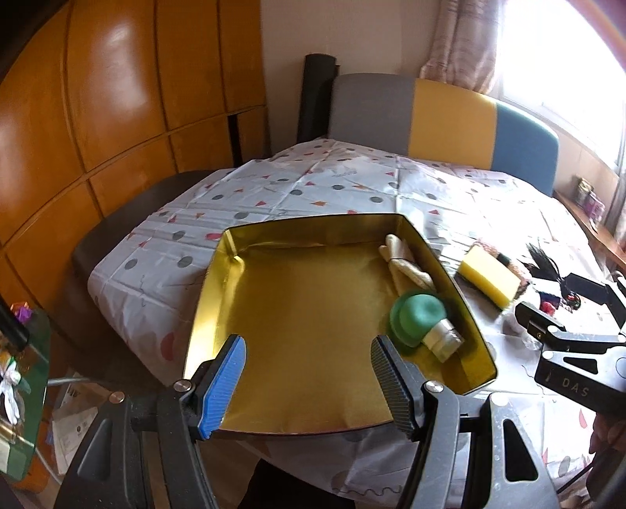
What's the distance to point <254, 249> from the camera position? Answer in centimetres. Roughly 37.2 cm.
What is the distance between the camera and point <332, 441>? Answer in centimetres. Roughly 18.0 cm.
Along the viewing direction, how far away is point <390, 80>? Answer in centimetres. Roughly 75.2 cm.
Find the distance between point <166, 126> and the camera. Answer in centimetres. Roughly 71.1 cm.
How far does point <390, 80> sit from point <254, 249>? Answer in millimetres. Roughly 996 mm.
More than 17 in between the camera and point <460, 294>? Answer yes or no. No.
